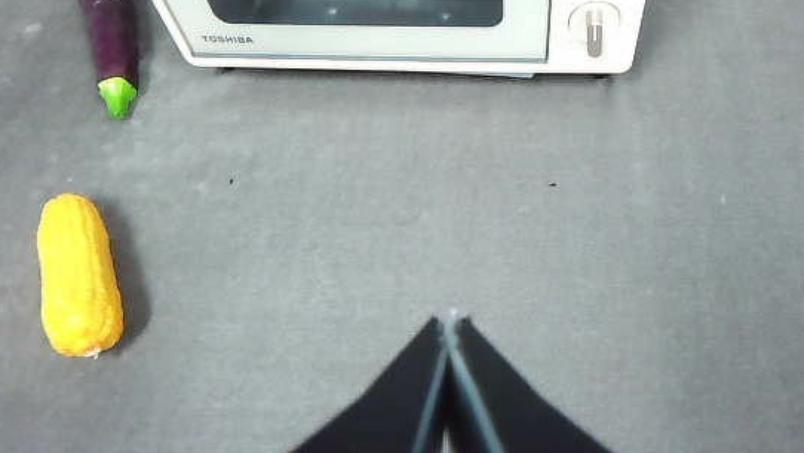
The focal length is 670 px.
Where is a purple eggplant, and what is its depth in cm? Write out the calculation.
Pixel: (107, 3)
Edge pixels: (93, 50), (137, 40)
Size in pixels = √((137 − 93)² + (50 − 40)²) = 45 px
Physical size ≈ 3.8 cm
Depth = focal length × physical size ÷ size in pixels = 670 × 3.8 ÷ 45 = 56.6 cm
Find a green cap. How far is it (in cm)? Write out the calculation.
Pixel: (117, 92)
Edge pixels: (112, 78), (127, 112)
Size in pixels = √((127 − 112)² + (112 − 78)²) = 37 px
Physical size ≈ 2.9 cm
Depth = focal length × physical size ÷ size in pixels = 670 × 2.9 ÷ 37 = 52.5 cm
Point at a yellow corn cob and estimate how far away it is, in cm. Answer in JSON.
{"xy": [80, 308], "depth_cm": 42.0}
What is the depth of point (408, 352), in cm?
11.1
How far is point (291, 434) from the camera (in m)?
0.41
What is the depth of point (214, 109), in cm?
56.1
